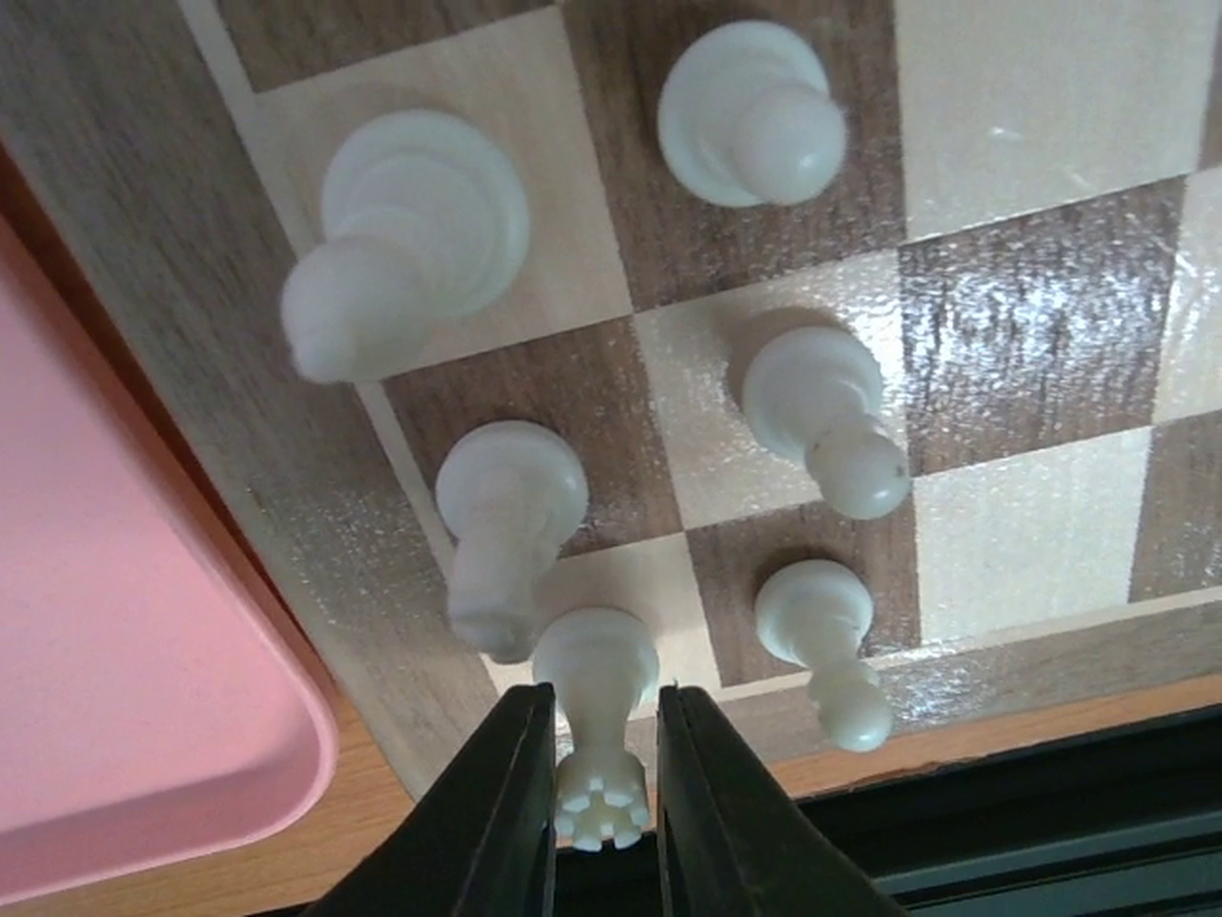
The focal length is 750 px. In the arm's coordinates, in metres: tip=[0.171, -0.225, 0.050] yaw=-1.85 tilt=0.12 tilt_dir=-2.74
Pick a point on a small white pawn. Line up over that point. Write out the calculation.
Small white pawn: pixel (812, 606)
Going straight down, the gripper lands at: (609, 731)
Gap right in the image: about 0.027 m
Gap up in the image: about 0.013 m
Image right, in the arm's axes = (cos(yaw), sin(yaw)) = (cos(-1.85), sin(-1.85)) = (-0.276, -0.961)
Image up, in the arm's axes = (-sin(yaw), cos(yaw)) = (0.961, -0.276)
Move = gap right * image right + gap up * image up = 0.027 * (-0.276, -0.961) + 0.013 * (0.961, -0.276) = (0.005, -0.030) m
Target = tip + move = (0.171, -0.225) + (0.005, -0.030) = (0.176, -0.255) m
Distance to move = sqrt(0.005^2 + (-0.030)^2) = 0.030 m
Lined up before moving (within 0.02 m)? 0.030 >= 0.02, so no
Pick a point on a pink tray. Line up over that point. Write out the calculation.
Pink tray: pixel (167, 726)
Going straight down, the gripper lands at: (609, 731)
Gap right in the image: about -0.083 m
Gap up in the image: about -0.037 m
Image right, in the arm's axes = (cos(yaw), sin(yaw)) = (cos(-1.85), sin(-1.85)) = (-0.276, -0.961)
Image up, in the arm's axes = (-sin(yaw), cos(yaw)) = (0.961, -0.276)
Move = gap right * image right + gap up * image up = -0.083 * (-0.276, -0.961) + (-0.037) * (0.961, -0.276) = (-0.013, 0.090) m
Target = tip + move = (0.171, -0.225) + (-0.013, 0.090) = (0.158, -0.135) m
Distance to move = sqrt((-0.013)^2 + 0.090^2) = 0.091 m
Lined up before moving (within 0.02 m)? 0.091 >= 0.02, so no
